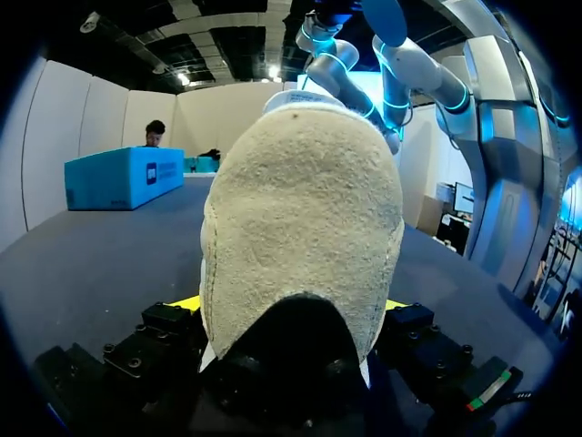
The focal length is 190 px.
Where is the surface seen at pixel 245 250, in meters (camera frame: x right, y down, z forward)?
(-0.013, 0.008, 0.056)

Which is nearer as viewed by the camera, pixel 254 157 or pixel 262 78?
pixel 254 157

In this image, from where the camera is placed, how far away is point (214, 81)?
13.756 feet

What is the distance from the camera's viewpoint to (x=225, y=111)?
208.2 cm

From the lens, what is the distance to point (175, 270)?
16.5 centimetres

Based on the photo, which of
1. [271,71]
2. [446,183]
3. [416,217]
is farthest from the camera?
[271,71]

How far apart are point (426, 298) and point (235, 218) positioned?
7.80 inches

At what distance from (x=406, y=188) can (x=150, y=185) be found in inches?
114.83

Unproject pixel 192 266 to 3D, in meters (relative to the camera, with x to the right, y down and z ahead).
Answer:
(-0.100, 0.045, 0.178)

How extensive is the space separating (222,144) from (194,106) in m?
0.800

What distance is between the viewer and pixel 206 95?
80.01 inches

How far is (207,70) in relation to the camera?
375.8cm

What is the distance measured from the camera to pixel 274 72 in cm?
402.3

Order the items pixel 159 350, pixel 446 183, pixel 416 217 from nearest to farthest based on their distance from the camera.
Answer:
1. pixel 159 350
2. pixel 446 183
3. pixel 416 217

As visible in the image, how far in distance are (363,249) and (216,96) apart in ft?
9.129

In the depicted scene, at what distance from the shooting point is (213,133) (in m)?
2.172

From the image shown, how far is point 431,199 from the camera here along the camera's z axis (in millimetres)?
2384

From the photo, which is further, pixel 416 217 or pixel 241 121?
pixel 416 217

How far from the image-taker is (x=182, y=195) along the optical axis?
19.36 inches

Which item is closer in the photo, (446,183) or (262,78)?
(446,183)

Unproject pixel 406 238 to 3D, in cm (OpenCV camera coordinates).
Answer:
(22.0, 3.0, 31.1)

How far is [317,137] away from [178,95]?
3226 millimetres

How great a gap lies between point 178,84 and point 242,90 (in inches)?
160.42
